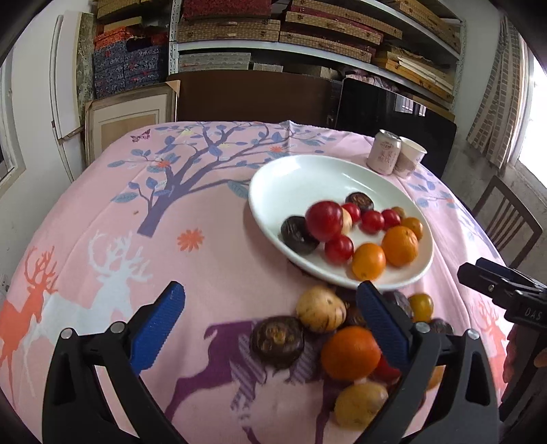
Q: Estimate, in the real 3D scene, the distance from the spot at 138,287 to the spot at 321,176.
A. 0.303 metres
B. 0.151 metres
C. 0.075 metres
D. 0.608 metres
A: A.
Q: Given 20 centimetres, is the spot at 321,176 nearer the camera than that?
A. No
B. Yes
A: A.
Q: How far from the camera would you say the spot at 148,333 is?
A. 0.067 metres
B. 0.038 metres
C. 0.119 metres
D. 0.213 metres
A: A.
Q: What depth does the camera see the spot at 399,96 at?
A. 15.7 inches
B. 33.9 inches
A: B.
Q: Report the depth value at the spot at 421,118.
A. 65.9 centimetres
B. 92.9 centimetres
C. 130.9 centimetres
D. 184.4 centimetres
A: B.
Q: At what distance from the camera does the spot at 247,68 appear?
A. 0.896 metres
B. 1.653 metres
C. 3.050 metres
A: A.
